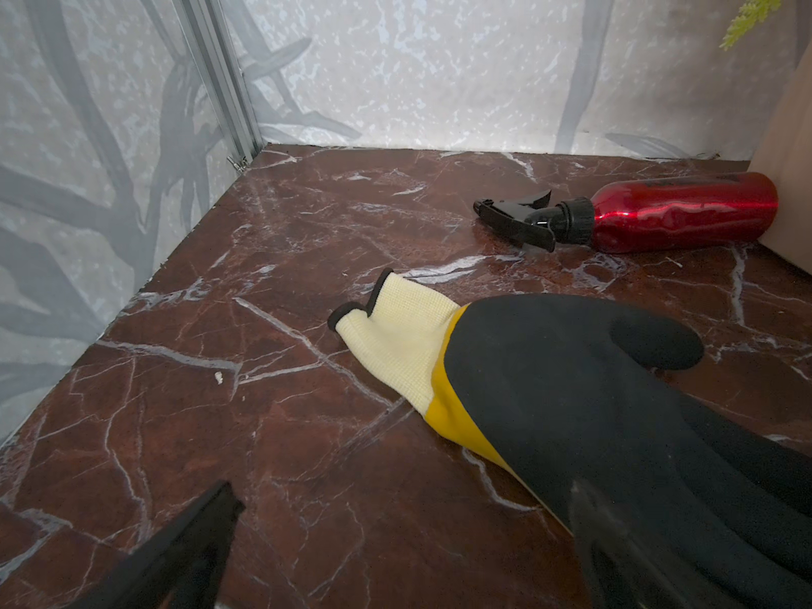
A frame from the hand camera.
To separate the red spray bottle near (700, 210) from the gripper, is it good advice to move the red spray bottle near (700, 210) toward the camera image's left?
No
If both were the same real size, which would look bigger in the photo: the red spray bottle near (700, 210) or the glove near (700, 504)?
The glove
